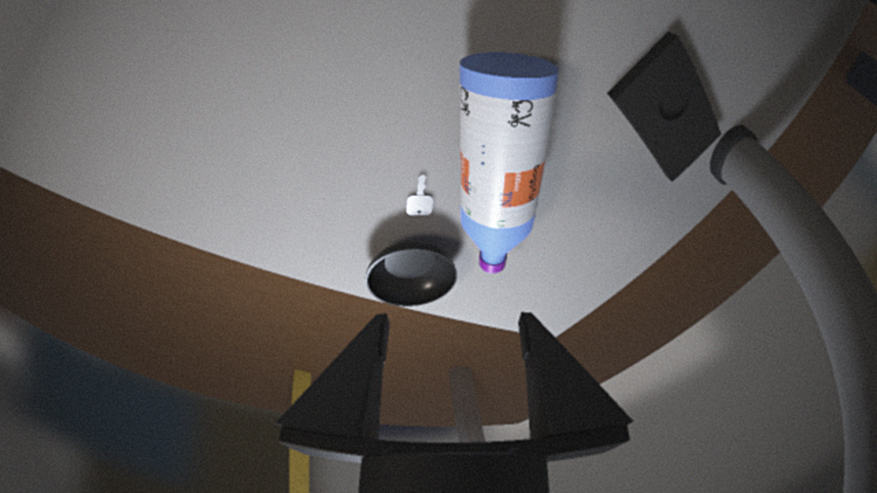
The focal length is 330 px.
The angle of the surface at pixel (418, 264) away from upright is 90 degrees.
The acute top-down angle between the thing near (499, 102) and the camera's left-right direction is 87 degrees.
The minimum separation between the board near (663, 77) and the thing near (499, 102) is 7.8cm.
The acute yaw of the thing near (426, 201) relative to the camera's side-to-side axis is 83 degrees.
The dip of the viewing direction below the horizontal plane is 43 degrees.
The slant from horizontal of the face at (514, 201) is 2 degrees.
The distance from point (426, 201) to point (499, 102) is 15.0cm.
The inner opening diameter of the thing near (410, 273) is 10.0cm.
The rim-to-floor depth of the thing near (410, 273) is 2.8cm.
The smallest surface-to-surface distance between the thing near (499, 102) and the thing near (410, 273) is 2.6cm.
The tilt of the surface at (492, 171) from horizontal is 30 degrees.
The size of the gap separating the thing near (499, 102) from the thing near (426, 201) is 3.1cm.
